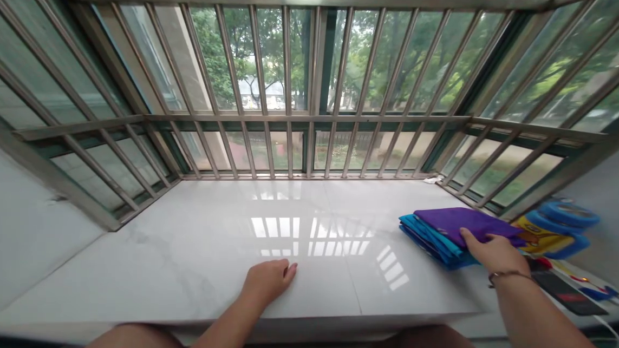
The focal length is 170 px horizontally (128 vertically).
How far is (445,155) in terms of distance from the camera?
945 mm

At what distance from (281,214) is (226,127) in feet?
2.74

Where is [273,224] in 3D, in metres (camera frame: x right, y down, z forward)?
(-0.283, 0.507, 1.279)

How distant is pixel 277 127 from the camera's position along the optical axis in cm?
81.7

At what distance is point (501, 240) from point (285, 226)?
1172 mm

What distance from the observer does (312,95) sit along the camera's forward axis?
2.164ft

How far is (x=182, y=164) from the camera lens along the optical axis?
0.96m

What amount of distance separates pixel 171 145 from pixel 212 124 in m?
0.30

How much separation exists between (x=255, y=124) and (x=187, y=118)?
0.28 m

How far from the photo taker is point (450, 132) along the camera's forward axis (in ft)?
2.90

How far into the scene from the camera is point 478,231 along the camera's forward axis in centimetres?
50.1

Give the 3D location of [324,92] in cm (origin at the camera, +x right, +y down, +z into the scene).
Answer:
(5.8, -45.1, 69.8)

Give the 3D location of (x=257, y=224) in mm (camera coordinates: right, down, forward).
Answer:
(-398, 501, 1259)

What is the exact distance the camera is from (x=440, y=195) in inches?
37.50

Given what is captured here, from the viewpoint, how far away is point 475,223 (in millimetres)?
554

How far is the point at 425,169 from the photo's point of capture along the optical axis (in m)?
1.03
